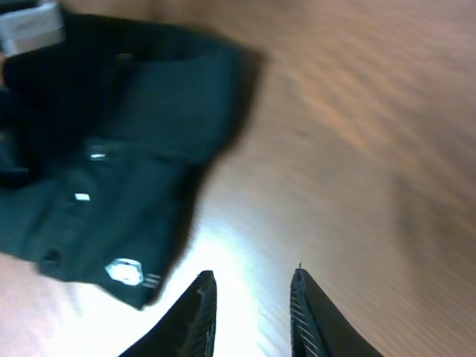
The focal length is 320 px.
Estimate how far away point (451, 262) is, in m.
0.215
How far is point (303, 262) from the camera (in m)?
0.235
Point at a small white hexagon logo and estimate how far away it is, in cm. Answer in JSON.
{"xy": [123, 269], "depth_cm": 23.1}
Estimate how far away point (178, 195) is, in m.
0.249
